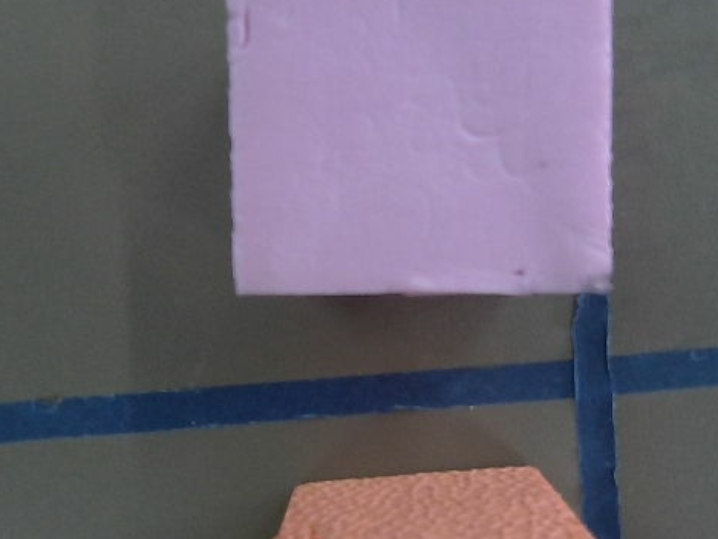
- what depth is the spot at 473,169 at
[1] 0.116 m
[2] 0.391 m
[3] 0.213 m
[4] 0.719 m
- [1] 0.116 m
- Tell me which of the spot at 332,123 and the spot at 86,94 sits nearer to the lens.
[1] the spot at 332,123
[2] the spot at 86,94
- [1] the spot at 332,123
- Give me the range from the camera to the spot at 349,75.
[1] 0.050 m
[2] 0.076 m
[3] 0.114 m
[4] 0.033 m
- [3] 0.114 m
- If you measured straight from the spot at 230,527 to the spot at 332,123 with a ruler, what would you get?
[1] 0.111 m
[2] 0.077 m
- [1] 0.111 m
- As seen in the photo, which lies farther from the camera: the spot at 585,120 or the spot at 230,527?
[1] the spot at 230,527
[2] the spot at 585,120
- [1] the spot at 230,527
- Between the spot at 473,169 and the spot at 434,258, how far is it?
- 0.016 m.
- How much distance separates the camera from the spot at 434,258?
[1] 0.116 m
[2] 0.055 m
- [1] 0.116 m
